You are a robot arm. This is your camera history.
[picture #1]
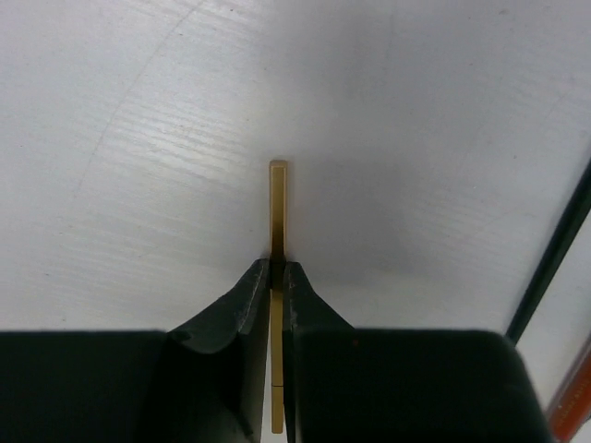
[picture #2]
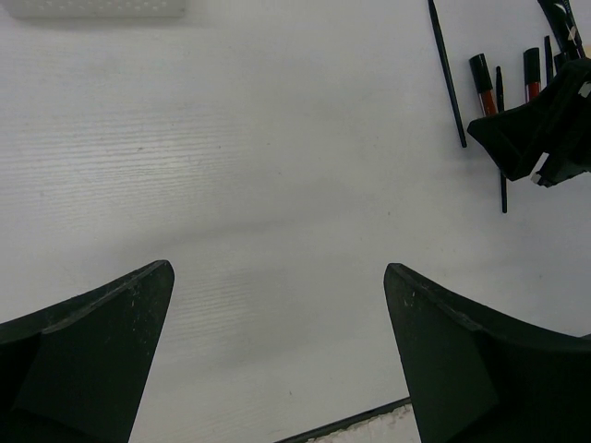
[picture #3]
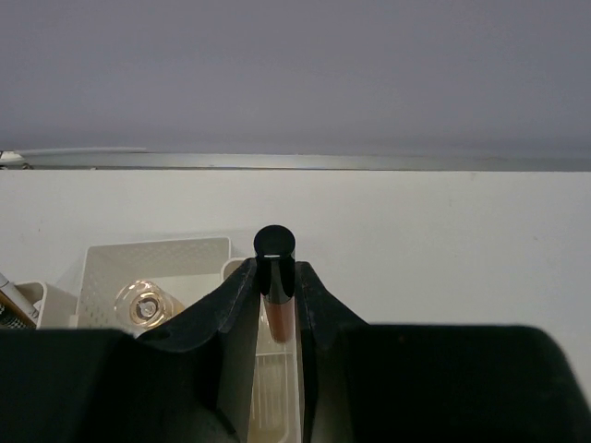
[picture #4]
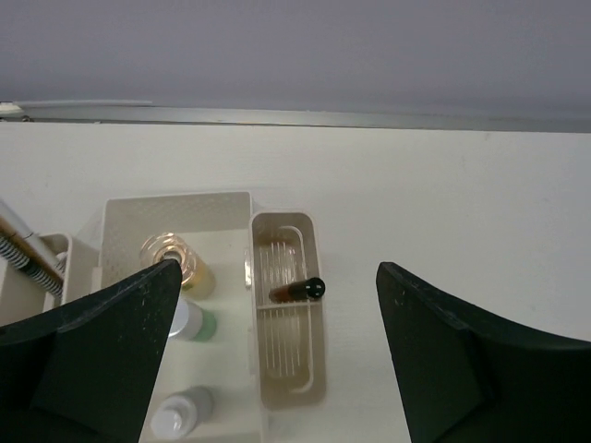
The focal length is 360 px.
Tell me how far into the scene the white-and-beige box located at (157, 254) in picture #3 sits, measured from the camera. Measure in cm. Looks like 32.0 cm.
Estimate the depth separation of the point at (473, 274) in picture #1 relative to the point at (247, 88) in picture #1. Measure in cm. It's 3.2 cm deeper.
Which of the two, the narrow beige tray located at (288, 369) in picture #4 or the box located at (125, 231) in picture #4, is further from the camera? The box is more distant.
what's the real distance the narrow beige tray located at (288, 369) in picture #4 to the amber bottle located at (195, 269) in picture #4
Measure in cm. About 10.9 cm, straight-line.
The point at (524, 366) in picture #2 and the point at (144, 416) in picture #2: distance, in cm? Straight line: 30.0 cm.
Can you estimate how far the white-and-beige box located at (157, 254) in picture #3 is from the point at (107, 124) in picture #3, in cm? Just about 20.4 cm.
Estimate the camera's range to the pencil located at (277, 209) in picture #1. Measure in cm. Maybe 13.4 cm.
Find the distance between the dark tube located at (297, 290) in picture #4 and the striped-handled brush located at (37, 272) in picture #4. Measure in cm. 18.2 cm or so.
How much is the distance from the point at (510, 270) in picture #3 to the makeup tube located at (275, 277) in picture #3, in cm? Close to 36.3 cm.
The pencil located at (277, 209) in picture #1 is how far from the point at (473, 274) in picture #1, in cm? 8.4 cm or so.
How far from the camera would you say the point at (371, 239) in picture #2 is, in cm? The depth is 34.7 cm.
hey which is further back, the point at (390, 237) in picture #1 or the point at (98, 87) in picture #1 the point at (390, 237) in picture #1
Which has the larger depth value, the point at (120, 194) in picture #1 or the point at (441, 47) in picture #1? I'd go with the point at (120, 194) in picture #1.
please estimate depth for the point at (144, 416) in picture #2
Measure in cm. Roughly 28.4 cm from the viewpoint.
